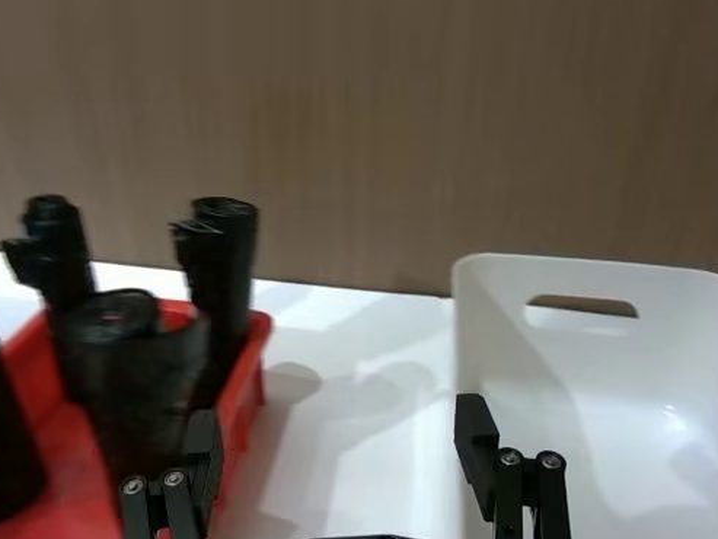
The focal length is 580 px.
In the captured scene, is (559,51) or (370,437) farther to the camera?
(559,51)

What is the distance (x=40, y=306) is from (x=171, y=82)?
0.261 meters

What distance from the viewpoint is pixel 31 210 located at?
1.220 feet

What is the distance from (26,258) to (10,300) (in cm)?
24.2

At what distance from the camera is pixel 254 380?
0.424 meters

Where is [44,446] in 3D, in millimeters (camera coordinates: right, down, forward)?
(-223, 126, 398)

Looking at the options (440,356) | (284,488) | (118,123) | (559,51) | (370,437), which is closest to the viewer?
(284,488)

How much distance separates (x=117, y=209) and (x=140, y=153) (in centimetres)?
7.5

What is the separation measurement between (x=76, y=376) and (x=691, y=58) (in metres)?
0.475

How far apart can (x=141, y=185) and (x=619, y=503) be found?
0.497m

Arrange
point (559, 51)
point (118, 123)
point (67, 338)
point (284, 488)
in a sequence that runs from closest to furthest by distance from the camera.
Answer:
1. point (67, 338)
2. point (284, 488)
3. point (559, 51)
4. point (118, 123)

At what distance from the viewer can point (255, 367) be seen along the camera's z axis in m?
0.385

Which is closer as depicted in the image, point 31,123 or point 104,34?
point 104,34

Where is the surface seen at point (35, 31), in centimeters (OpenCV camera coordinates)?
(-30.7, -22.6, 51.3)

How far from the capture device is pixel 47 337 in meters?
0.414

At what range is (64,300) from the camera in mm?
389

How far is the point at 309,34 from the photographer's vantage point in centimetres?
47.8

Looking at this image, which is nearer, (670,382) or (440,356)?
(670,382)

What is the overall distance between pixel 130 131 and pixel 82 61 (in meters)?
0.078

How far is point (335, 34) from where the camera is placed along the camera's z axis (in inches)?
18.70

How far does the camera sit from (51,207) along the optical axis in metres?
0.369

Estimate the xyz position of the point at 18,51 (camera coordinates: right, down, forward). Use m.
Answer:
(-0.332, -0.212, 0.526)

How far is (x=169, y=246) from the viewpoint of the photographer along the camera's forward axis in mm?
611
